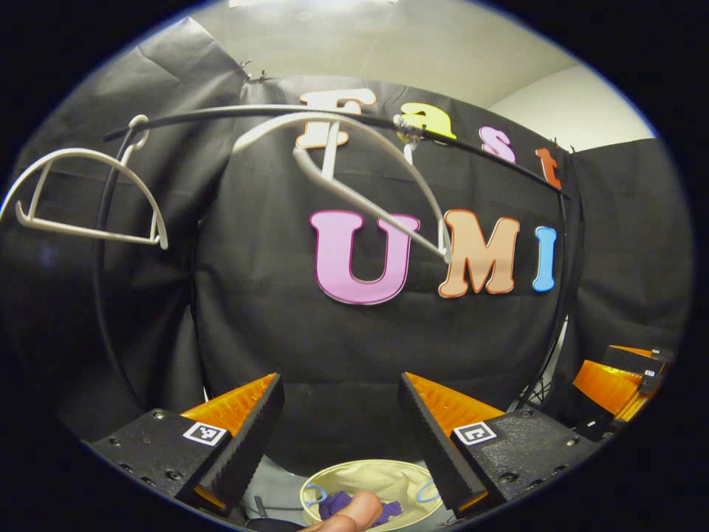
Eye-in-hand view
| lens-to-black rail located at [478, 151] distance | 28.2 centimeters |
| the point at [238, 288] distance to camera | 56.7 centimeters |
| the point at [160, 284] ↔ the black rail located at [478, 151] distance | 69.5 centimeters |
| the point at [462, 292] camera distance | 65.0 centimeters |
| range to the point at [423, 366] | 63.5 centimeters |
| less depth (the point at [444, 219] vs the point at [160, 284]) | the point at [160, 284] |
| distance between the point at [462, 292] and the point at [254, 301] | 59.2 centimeters |
